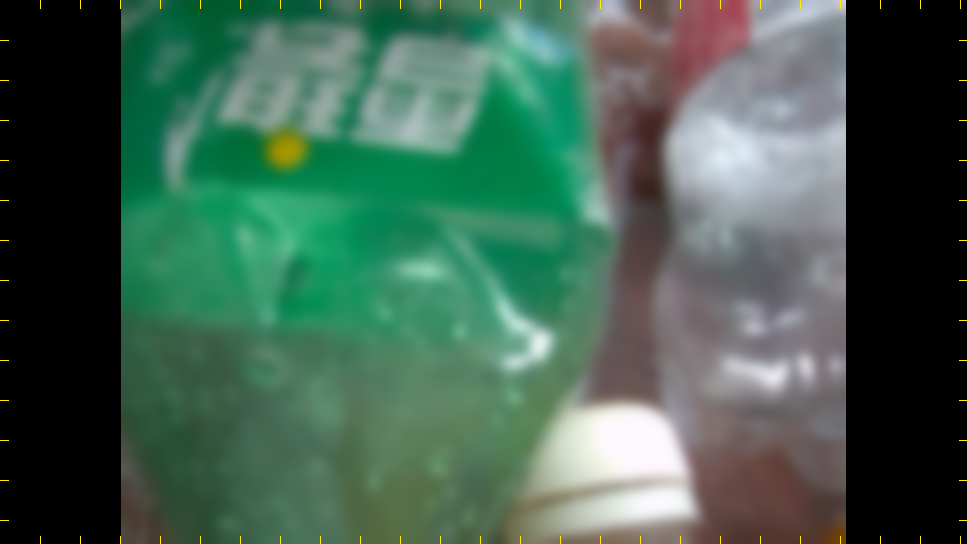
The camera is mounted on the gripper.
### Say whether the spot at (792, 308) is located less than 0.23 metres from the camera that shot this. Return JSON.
{"estimate": true}

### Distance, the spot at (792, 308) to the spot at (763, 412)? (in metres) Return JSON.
{"estimate_m": 0.018}

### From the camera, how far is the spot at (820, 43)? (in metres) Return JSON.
{"estimate_m": 0.135}

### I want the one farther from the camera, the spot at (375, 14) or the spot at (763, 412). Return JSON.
{"estimate": "spot at (763, 412)"}

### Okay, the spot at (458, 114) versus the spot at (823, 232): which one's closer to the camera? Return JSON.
{"estimate": "spot at (458, 114)"}

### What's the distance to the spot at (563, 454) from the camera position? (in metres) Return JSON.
{"estimate_m": 0.103}

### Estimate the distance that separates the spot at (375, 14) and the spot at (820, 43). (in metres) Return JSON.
{"estimate_m": 0.106}

